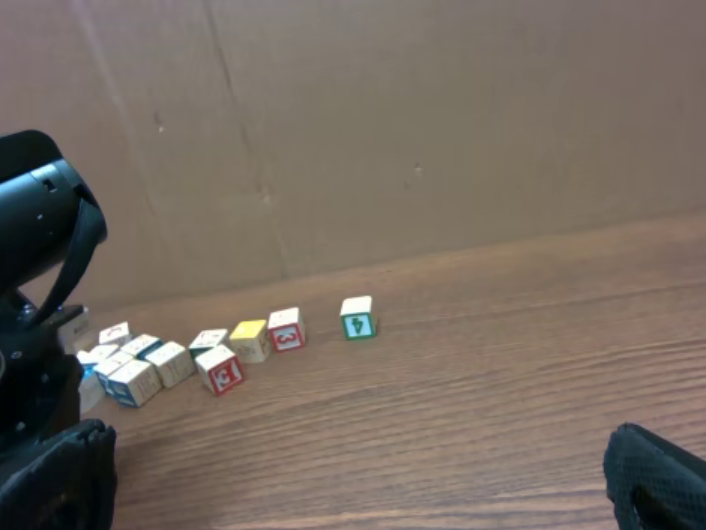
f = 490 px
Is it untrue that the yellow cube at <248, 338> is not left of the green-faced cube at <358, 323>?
yes
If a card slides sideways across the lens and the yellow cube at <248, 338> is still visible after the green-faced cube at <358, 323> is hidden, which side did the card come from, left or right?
right
